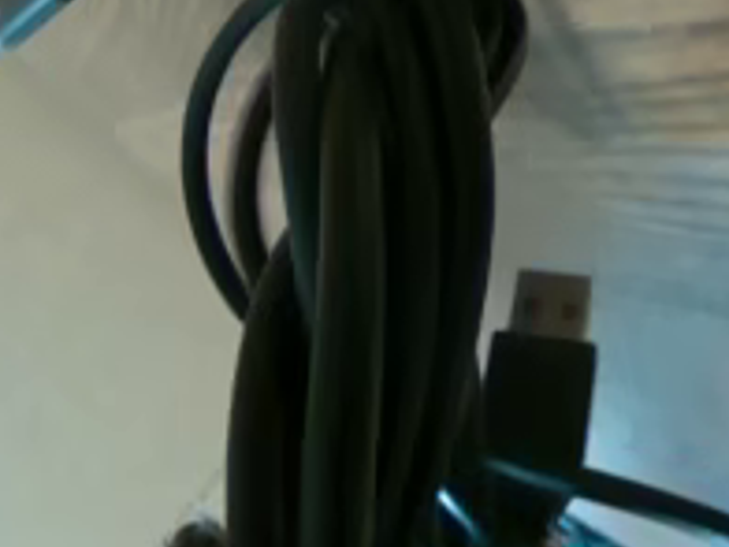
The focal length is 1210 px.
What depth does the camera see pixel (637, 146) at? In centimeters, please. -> Approximately 17.7 cm.
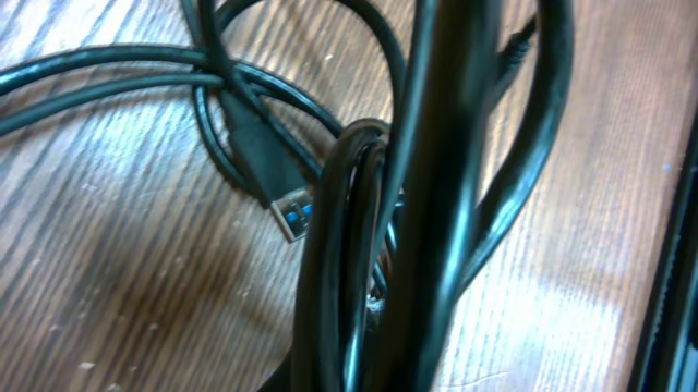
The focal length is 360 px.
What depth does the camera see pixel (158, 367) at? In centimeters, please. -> Approximately 11.4 cm.
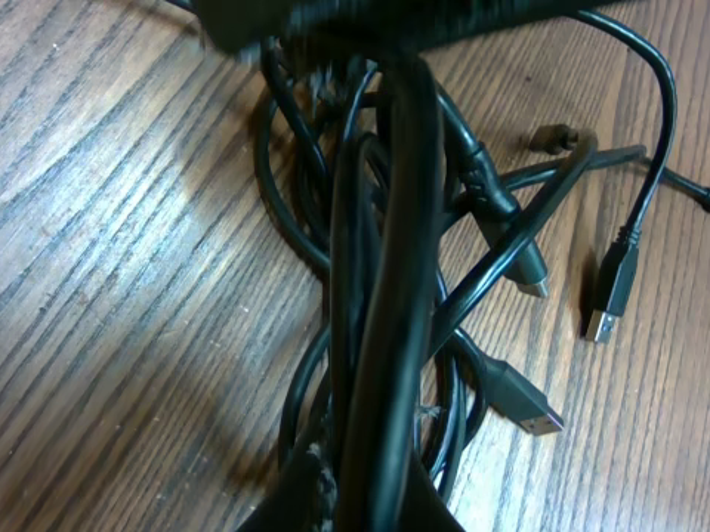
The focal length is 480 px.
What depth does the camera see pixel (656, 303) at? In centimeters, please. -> Approximately 21.4 cm.
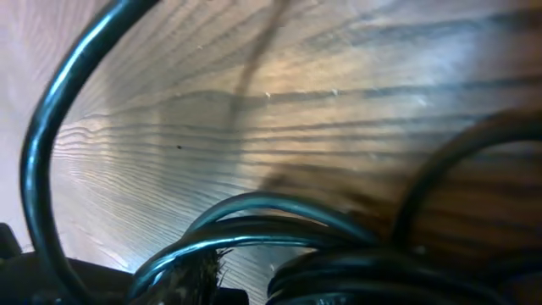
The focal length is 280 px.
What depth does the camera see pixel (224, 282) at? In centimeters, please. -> Approximately 15.4 cm.
